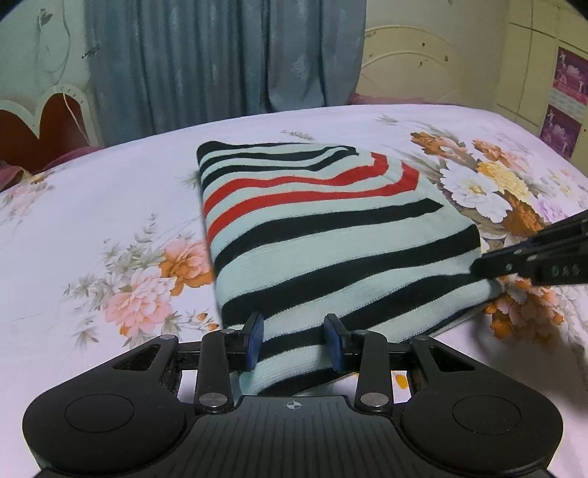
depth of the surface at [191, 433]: 1.9 inches
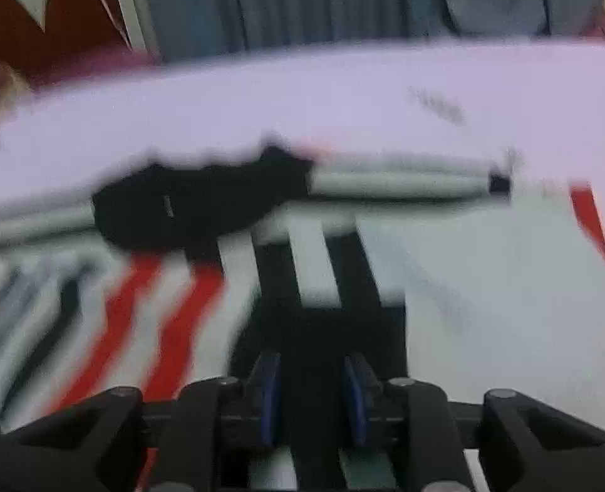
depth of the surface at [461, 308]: 8.3 inches
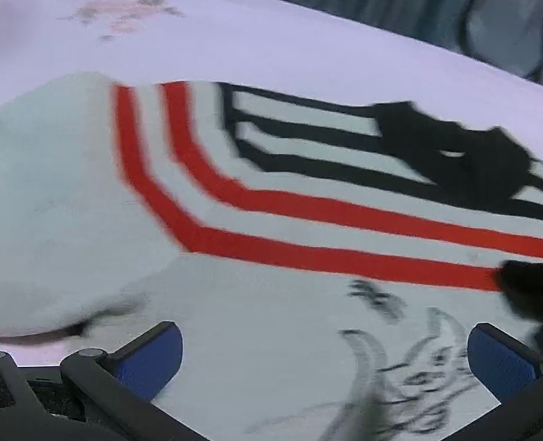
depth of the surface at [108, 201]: 8.7 inches
